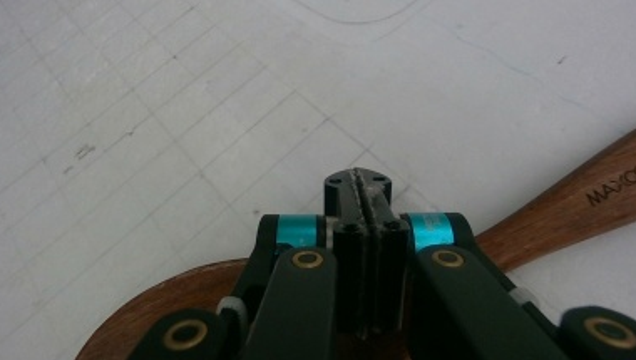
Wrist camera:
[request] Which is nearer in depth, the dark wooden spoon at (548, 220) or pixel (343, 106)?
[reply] the dark wooden spoon at (548, 220)
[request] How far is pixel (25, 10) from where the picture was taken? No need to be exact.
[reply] 20 cm
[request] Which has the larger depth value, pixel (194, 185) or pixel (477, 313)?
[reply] pixel (194, 185)
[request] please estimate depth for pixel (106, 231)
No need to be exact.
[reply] 13 cm
